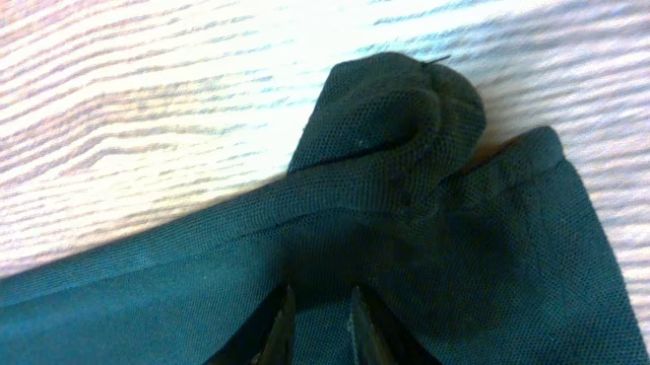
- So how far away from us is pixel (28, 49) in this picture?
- roughly 111 millimeters
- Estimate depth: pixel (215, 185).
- roughly 105 millimeters
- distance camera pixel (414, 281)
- roughly 93 millimeters
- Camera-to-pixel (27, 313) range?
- roughly 129 millimeters
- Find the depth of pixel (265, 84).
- roughly 96 millimeters
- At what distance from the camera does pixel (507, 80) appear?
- roughly 82 millimeters
